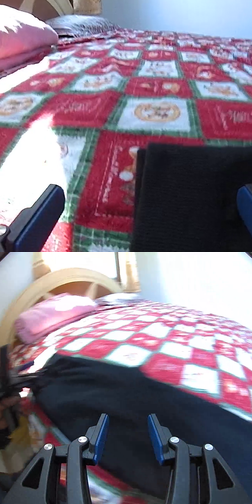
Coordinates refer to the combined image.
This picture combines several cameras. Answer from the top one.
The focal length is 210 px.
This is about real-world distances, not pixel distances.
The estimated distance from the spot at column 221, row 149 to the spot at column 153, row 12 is 2314 millimetres.
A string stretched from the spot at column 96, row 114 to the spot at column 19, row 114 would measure 103 millimetres.
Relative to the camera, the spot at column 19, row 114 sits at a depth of 237 millimetres.
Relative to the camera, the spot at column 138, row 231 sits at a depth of 102 millimetres.
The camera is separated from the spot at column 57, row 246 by 114 millimetres.
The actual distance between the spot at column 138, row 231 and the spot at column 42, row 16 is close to 1410 millimetres.
